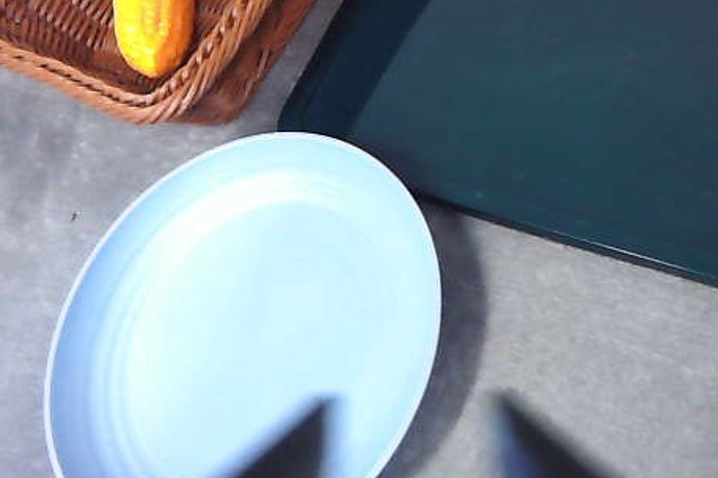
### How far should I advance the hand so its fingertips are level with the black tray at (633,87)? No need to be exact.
21 cm

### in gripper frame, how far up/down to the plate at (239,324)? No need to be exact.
9 cm down

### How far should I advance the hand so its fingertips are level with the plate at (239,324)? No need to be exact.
20 cm

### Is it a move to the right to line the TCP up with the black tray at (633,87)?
yes

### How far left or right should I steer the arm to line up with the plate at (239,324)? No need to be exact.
8 cm to the left

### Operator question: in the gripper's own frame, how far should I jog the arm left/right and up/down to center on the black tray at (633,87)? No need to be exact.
10 cm to the right, then 2 cm up

